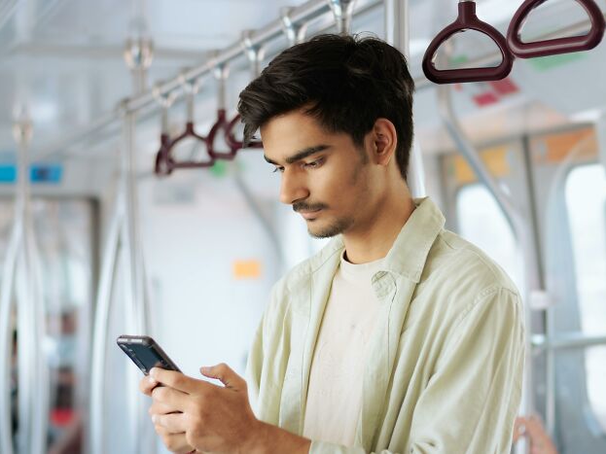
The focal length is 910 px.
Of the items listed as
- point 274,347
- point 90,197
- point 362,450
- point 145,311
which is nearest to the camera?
point 362,450

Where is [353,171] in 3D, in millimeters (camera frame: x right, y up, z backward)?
(85, 93, -1516)

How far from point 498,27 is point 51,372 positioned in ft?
14.8

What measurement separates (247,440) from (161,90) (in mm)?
1600

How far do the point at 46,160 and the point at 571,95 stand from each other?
11.8ft

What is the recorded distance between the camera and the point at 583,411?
4.71 metres

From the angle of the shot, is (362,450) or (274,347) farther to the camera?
(274,347)

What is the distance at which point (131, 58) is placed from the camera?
10.6 ft

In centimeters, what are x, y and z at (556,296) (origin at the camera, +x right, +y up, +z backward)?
(134, -37, -480)

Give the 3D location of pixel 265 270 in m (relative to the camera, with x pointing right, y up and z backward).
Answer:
(-0.31, -0.36, -7.34)

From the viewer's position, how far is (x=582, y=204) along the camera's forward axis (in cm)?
473

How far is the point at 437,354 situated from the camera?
1445 mm

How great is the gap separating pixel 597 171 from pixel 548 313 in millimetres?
789

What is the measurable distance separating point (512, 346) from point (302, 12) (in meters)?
1.00

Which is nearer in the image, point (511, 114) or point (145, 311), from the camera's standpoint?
point (145, 311)

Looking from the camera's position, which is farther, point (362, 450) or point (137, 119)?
point (137, 119)

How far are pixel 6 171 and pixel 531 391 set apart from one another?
4.59 metres

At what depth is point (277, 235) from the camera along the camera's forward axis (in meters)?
7.26

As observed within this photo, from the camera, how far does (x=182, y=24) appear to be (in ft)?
12.7

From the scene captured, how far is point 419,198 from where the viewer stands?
1.64 metres

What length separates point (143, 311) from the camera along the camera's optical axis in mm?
2827

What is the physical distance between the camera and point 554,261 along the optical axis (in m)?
4.85

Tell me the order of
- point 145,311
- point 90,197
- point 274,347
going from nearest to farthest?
point 274,347, point 145,311, point 90,197
